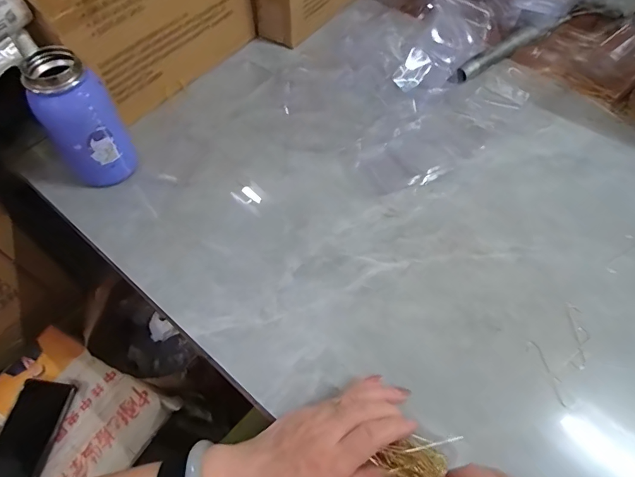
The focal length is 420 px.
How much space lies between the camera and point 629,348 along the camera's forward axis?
392mm

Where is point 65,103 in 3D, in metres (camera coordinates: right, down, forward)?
(-0.248, -0.132, 0.411)

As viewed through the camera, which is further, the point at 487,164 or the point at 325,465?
the point at 487,164

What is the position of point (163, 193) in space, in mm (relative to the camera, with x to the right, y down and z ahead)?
(-184, -53, 498)

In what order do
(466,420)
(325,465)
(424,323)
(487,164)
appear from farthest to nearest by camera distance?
(487,164) > (424,323) > (466,420) > (325,465)

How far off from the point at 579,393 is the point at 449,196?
0.24 m

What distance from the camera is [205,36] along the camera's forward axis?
595 millimetres

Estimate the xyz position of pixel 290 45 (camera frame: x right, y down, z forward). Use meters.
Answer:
(-0.043, -0.303, 0.655)

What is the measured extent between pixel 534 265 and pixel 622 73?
0.39 metres

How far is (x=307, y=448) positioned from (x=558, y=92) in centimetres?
57.7

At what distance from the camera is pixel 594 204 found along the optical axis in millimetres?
480

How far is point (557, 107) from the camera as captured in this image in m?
0.56

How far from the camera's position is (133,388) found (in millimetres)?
642

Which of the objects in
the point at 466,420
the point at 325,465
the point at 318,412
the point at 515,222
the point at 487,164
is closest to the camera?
the point at 325,465

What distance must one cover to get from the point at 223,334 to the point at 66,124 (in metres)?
0.26

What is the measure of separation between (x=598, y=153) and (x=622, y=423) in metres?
0.33

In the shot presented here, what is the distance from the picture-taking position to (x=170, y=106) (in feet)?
1.94

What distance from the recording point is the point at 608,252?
442mm

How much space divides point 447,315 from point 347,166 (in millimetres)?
219

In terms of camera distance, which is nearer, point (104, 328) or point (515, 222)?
point (515, 222)

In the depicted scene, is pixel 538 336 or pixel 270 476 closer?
pixel 270 476

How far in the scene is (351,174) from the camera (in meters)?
0.51

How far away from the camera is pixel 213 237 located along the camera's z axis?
46.7 centimetres
